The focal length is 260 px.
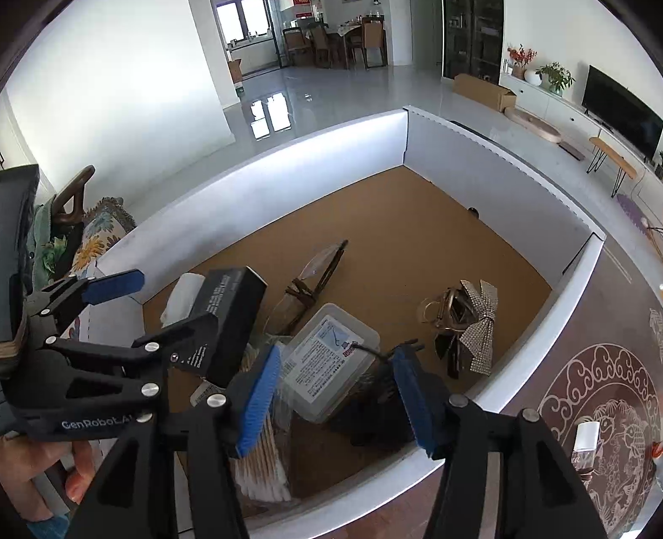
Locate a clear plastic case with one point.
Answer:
(331, 357)

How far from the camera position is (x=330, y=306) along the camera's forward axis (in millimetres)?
207

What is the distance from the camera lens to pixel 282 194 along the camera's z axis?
317mm

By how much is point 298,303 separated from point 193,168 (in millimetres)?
2061

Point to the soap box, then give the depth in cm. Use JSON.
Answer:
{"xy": [230, 315], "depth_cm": 19.6}

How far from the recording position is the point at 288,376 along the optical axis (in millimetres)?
179

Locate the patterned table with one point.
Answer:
(604, 395)

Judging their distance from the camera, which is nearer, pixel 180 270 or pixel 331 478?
pixel 331 478

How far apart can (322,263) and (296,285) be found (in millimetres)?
36

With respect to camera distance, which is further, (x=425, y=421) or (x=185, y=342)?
(x=185, y=342)

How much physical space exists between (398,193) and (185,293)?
0.940ft

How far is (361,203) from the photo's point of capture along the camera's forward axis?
1.070 ft

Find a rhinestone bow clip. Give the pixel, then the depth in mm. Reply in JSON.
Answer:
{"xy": [478, 328], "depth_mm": 158}

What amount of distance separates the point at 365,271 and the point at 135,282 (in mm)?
217

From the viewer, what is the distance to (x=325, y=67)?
11.085ft

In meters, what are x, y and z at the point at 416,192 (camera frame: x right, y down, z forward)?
(0.113, -0.104, 0.326)

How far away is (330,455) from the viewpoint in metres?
0.16

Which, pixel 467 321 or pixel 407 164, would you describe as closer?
pixel 467 321

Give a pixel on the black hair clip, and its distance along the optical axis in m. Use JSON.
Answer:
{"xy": [373, 416], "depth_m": 0.165}

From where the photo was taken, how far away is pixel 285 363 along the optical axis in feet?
0.61

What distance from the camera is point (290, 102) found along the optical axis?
237.1cm

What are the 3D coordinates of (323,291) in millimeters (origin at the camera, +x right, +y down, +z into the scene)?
(-7, 21, 254)
